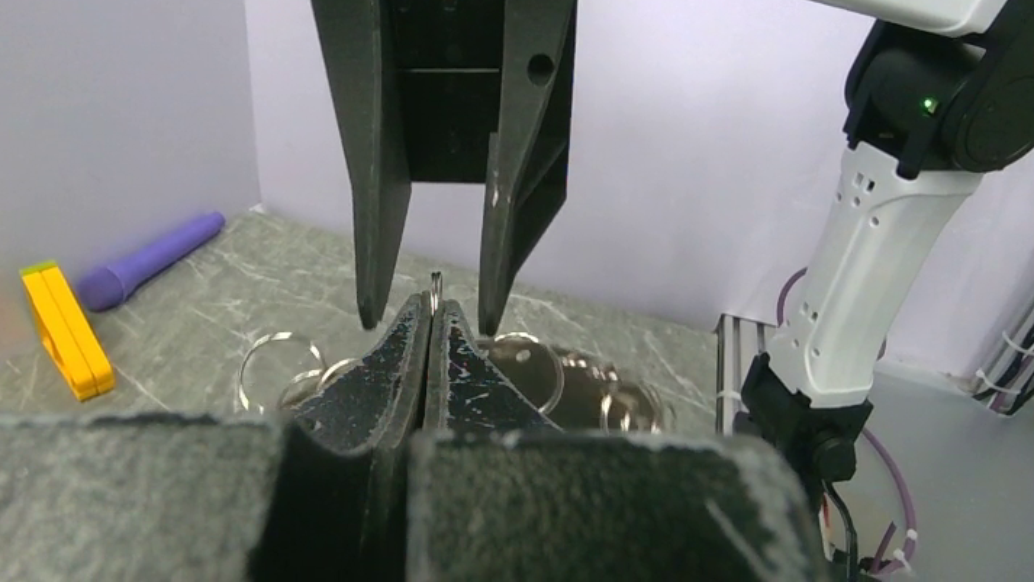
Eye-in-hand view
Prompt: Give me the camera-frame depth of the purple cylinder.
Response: 28.2 inches

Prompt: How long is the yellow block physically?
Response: 5.6 inches

